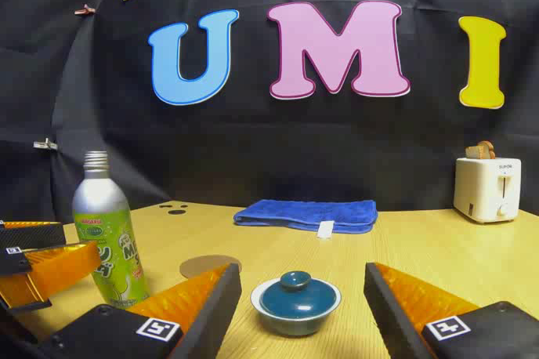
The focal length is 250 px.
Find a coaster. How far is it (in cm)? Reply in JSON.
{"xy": [197, 265], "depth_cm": 33.1}
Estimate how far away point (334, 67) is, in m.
0.608
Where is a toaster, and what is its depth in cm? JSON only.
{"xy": [486, 177], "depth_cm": 44.7}
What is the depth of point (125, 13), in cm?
64.1
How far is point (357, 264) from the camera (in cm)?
35.2
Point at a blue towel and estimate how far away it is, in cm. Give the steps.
Location: (271, 212)
Opposite edges: (234, 216), (376, 216)
Size in pixels = 376 - 234 = 142 px
Real size ~ 35.3 cm
Depth = focal length * real size / size in pixels = 250 * 35.3 / 142 = 62.1 cm
